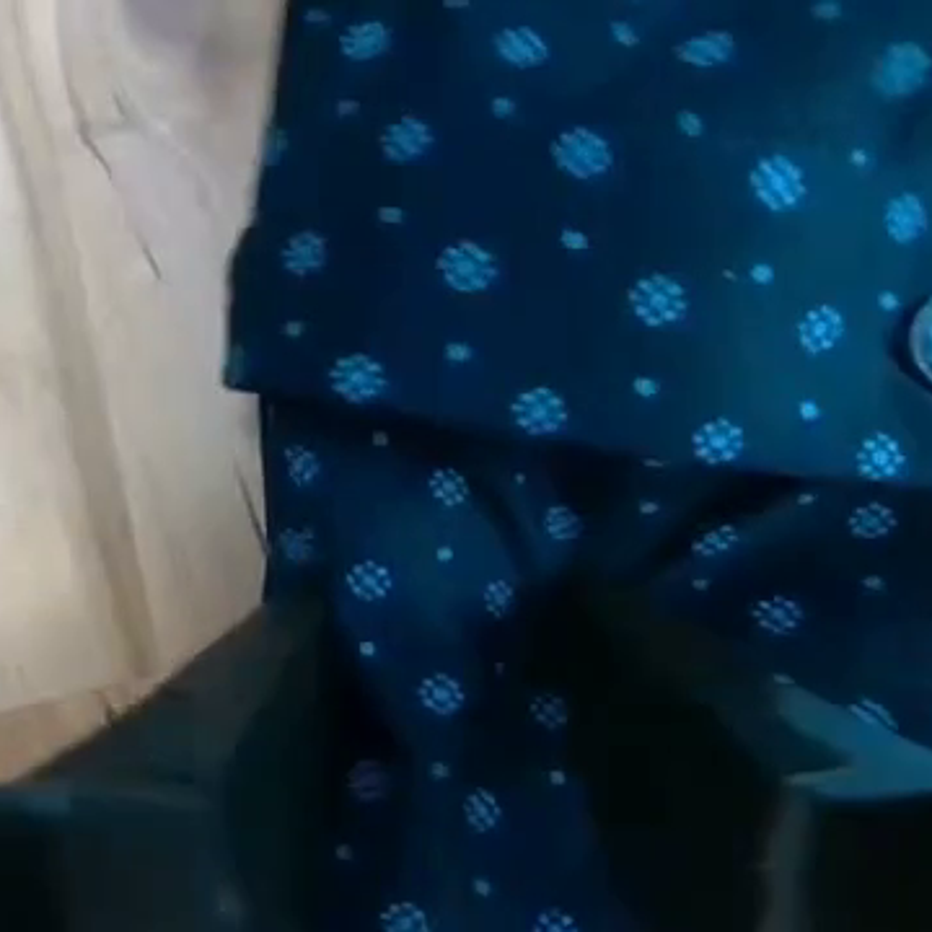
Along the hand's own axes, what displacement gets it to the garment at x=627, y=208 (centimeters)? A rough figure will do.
right: 2, up: 5, forward: 1
